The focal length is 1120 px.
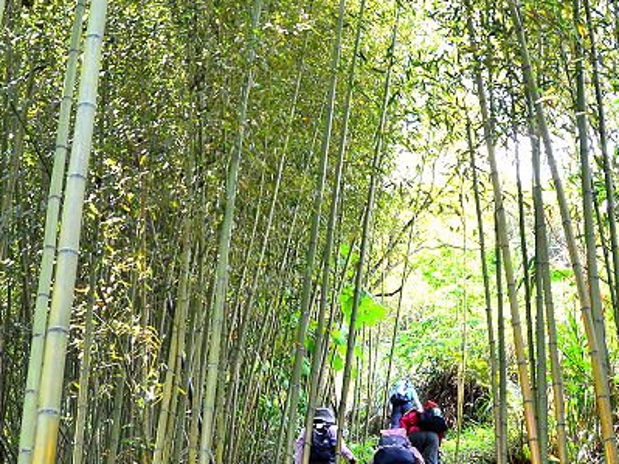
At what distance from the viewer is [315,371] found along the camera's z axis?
18.4ft

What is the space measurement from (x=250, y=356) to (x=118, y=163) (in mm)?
1984

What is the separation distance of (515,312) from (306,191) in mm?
1924

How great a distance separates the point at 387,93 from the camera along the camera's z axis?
19.1 feet

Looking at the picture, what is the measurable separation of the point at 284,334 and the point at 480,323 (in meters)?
4.24

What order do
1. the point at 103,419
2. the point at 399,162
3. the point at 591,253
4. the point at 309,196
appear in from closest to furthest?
the point at 591,253, the point at 103,419, the point at 309,196, the point at 399,162

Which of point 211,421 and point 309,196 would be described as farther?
point 309,196

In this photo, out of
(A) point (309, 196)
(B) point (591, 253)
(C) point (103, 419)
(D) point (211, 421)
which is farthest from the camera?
(A) point (309, 196)

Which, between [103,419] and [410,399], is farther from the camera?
[410,399]

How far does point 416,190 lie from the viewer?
26.9 feet

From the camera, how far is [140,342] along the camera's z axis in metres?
4.44

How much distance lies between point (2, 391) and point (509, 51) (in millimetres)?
2363

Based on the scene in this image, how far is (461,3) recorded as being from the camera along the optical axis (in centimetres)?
411

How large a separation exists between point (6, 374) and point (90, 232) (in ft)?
2.63

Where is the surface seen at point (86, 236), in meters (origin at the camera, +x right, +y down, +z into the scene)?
(-0.85, 0.02, 4.21)

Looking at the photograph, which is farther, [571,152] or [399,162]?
[399,162]

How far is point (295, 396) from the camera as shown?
5421mm

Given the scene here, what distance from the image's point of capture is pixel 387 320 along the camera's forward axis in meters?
12.0

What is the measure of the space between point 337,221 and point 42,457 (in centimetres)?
421

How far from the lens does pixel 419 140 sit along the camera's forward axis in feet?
21.7

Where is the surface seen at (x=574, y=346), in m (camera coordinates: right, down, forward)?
(1.37, 0.60, 5.83)

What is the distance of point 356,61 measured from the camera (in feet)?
17.1

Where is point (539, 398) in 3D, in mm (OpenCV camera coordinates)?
(786, 570, 3842)
